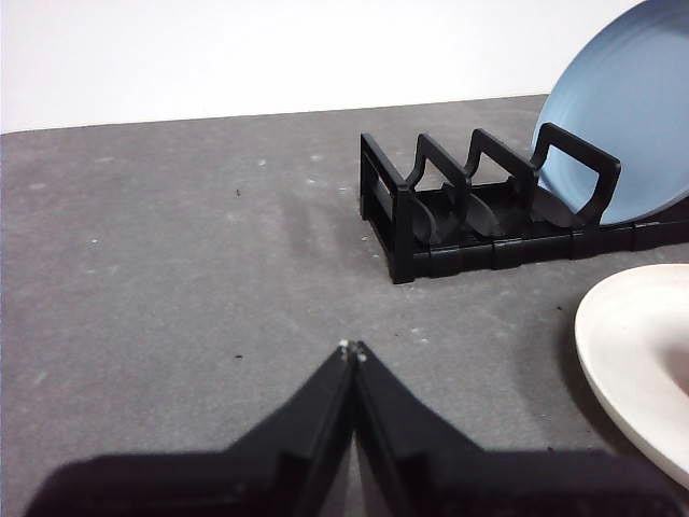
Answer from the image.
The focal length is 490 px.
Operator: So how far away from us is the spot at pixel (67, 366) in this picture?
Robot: 29.5 cm.
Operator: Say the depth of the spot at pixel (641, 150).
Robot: 40.6 cm.
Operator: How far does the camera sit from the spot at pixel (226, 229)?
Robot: 43.8 cm.
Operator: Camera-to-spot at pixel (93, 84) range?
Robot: 68.9 cm.
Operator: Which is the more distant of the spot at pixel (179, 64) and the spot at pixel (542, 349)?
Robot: The spot at pixel (179, 64).
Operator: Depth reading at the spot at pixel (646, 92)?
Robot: 41.7 cm.
